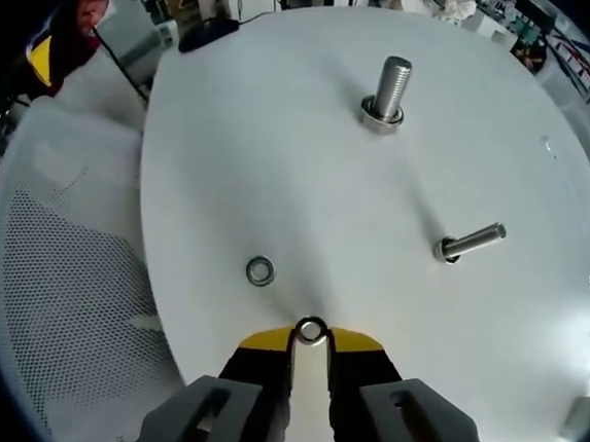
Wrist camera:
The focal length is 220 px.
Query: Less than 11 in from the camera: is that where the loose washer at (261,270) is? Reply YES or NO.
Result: YES
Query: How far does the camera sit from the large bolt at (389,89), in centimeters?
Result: Around 12.2 cm.
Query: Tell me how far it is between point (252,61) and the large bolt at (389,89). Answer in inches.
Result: Just about 7.1 in.
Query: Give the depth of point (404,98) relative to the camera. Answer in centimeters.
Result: The depth is 17.7 cm.
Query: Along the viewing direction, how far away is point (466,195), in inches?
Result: That's 5.5 in.
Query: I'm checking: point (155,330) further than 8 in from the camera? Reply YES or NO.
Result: NO
